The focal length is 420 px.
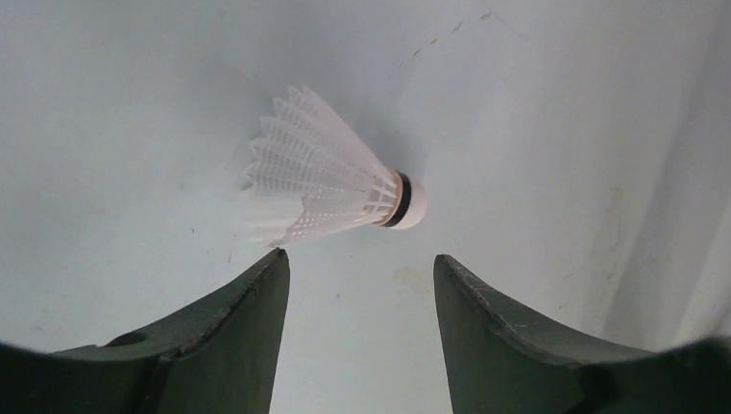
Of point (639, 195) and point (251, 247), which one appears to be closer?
point (251, 247)

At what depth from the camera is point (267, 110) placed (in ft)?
0.607

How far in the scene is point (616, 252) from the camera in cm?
26.1

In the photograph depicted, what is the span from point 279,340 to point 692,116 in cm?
30.2

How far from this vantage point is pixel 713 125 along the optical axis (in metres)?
0.283

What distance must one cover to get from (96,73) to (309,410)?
0.576ft

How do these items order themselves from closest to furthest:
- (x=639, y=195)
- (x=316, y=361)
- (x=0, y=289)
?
(x=0, y=289), (x=316, y=361), (x=639, y=195)

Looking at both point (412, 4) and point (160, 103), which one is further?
point (412, 4)

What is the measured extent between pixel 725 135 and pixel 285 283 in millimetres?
322

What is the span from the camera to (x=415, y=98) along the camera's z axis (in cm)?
20.8

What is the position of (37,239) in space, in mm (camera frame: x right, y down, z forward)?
(-127, 13, 159)

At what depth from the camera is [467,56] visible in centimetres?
21.7

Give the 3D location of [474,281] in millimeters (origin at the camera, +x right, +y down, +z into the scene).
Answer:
(30, 21, 116)

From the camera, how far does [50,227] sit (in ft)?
0.526

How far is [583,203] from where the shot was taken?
250 millimetres

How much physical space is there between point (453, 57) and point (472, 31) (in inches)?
0.70

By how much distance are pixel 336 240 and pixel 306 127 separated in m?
0.055

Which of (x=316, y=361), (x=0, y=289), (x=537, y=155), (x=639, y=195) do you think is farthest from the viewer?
(x=639, y=195)

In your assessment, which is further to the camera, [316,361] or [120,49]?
[316,361]

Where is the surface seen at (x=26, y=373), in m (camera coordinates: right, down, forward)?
(-0.032, 0.016, 0.039)

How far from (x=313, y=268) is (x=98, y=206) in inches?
3.67

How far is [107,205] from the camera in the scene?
16.6cm

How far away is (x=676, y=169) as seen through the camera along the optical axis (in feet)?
0.901
